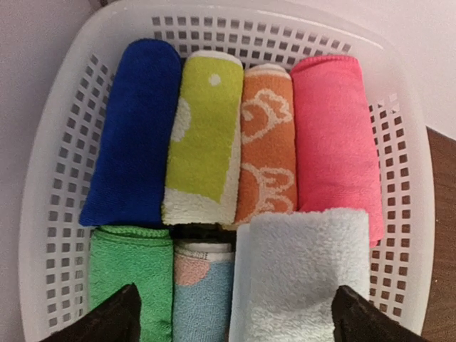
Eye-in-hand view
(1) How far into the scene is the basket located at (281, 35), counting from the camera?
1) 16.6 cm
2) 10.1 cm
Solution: 1)
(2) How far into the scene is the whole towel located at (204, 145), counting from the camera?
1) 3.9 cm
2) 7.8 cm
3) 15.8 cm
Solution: 3)
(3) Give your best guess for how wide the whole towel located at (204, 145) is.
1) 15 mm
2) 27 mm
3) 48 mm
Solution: 3)
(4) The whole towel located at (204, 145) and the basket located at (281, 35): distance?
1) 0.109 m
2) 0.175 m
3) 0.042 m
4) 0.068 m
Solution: 1)
